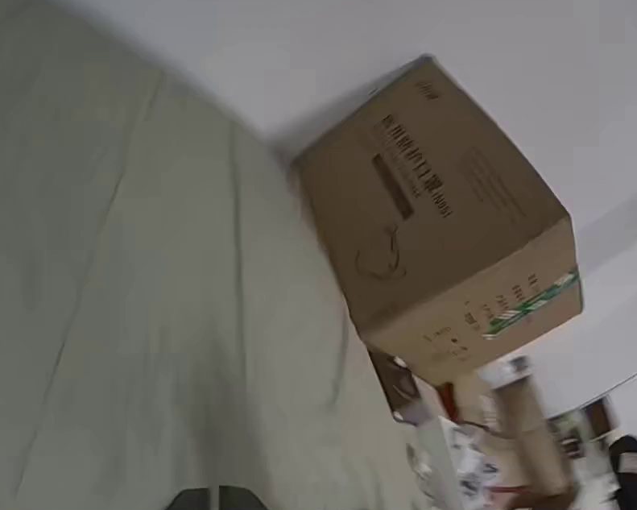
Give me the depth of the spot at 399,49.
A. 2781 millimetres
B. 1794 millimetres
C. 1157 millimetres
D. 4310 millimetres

C. 1157 millimetres

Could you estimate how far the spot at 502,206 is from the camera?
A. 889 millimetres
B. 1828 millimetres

A. 889 millimetres

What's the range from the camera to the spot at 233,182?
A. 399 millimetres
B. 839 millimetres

B. 839 millimetres

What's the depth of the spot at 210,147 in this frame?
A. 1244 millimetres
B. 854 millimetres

B. 854 millimetres

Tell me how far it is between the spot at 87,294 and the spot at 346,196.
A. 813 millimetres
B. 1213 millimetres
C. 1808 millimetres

A. 813 millimetres

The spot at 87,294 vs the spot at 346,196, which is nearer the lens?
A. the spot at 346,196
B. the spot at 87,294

B. the spot at 87,294

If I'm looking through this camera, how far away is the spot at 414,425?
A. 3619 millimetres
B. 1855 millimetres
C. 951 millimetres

C. 951 millimetres

